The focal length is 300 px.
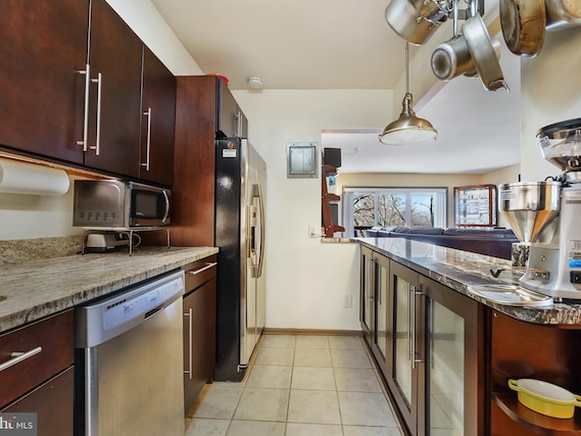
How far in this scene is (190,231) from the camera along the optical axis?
2.11 m

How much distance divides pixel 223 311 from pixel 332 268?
1.30m

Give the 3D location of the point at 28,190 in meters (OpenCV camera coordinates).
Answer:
(-1.10, -0.12, 1.26)

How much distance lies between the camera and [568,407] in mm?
765

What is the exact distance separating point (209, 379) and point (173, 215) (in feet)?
3.84

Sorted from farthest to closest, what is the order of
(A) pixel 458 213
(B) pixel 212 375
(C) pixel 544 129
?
(A) pixel 458 213 > (B) pixel 212 375 > (C) pixel 544 129

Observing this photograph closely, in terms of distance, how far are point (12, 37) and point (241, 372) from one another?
2112 mm

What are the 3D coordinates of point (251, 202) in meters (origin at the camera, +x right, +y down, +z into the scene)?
(-0.30, -0.12, 2.27)

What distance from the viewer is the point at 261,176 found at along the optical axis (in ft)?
8.73

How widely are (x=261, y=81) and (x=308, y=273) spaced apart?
1.96 m

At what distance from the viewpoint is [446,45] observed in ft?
4.90

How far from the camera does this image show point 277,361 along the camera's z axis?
2.40 m

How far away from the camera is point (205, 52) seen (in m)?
2.49

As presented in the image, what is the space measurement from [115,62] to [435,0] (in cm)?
157

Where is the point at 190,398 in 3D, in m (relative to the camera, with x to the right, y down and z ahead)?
(-0.56, 1.01, 1.65)

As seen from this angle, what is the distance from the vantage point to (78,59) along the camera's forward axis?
3.97 feet

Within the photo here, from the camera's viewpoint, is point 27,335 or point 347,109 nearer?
point 27,335

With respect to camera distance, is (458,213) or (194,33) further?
(458,213)

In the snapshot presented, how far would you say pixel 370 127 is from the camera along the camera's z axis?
306 centimetres

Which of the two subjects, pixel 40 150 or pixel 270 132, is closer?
pixel 40 150

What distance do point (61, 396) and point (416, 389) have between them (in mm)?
1340

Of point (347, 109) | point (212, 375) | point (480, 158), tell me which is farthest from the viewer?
point (480, 158)

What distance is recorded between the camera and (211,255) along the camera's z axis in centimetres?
200
